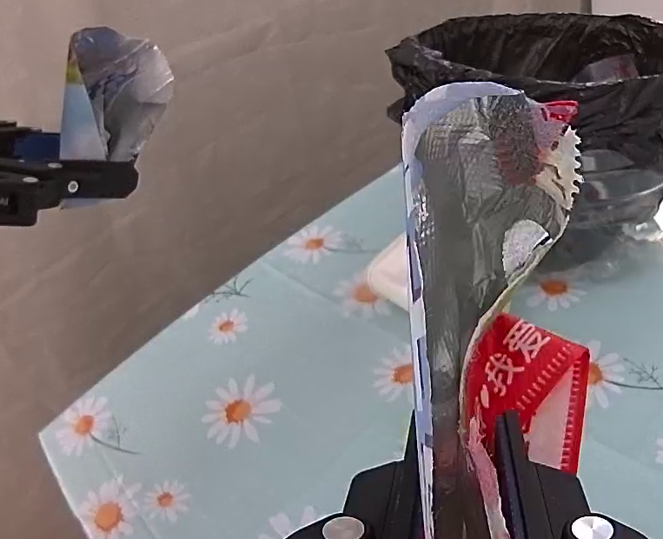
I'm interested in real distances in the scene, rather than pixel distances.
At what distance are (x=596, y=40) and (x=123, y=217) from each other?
0.584m

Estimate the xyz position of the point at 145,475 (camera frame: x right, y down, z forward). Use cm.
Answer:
(-14.9, 15.2, 37.2)

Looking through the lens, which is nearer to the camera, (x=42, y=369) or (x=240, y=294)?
(x=240, y=294)

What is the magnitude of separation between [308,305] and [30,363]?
1.348ft

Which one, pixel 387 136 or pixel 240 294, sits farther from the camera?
pixel 387 136

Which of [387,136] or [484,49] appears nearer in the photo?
[484,49]

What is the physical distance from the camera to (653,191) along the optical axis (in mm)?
344

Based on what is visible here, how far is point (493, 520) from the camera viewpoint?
0.076 meters

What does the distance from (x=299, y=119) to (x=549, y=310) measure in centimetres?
51.7

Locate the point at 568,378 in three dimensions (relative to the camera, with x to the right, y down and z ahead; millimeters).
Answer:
(62, 29, 130)

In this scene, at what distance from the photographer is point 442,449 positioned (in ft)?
0.282

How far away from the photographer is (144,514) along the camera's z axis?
34.5 centimetres

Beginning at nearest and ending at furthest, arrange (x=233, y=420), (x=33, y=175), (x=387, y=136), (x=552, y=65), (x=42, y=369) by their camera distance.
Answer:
(x=33, y=175), (x=233, y=420), (x=552, y=65), (x=42, y=369), (x=387, y=136)

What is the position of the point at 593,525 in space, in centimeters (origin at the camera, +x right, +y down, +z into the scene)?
(3.9, 4.0, 6.8)

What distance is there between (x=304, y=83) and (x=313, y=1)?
0.410 feet

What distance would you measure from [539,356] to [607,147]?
0.238m

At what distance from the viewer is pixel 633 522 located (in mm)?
247

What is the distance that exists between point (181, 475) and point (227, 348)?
0.127 metres

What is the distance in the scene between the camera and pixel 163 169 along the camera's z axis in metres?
0.670

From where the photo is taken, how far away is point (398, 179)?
2.024 ft

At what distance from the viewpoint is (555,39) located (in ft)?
1.541

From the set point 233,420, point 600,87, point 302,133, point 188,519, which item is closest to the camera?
point 600,87

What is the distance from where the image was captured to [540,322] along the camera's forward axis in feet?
1.286
